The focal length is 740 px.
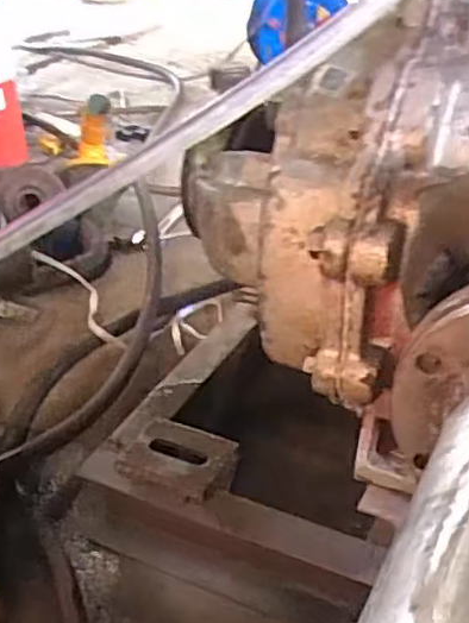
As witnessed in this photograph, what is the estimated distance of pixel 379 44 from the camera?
0.673 meters

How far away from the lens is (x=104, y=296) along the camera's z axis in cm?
135.3

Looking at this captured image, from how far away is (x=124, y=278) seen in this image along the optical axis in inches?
55.52

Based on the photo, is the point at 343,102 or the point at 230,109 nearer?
the point at 230,109

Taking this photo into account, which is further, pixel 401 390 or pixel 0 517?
pixel 0 517

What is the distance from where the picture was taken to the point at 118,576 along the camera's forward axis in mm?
858

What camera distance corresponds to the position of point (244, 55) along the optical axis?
2501 mm

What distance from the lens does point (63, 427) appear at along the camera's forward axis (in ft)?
3.472

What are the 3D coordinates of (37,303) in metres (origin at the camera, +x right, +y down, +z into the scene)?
(-0.363, -0.013, 1.378)

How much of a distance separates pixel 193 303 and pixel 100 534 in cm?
53.0

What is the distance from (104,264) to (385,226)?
0.949m

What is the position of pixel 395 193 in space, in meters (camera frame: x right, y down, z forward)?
(0.126, -0.091, 0.593)

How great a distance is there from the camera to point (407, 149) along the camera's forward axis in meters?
0.592

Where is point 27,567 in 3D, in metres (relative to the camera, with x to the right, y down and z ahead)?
(-0.253, 0.313, 0.881)

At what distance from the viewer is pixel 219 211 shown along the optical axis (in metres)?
0.722

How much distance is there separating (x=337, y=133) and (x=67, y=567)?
58.0 cm

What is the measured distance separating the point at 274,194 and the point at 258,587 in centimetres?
47.2

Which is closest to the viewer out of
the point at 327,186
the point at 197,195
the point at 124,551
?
the point at 327,186

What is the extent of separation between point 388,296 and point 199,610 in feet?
1.454

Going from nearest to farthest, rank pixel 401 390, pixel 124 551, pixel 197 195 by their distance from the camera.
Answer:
1. pixel 401 390
2. pixel 197 195
3. pixel 124 551

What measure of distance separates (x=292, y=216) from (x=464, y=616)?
15.19 inches

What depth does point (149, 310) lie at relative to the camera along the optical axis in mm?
1306

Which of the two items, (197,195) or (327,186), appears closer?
(327,186)
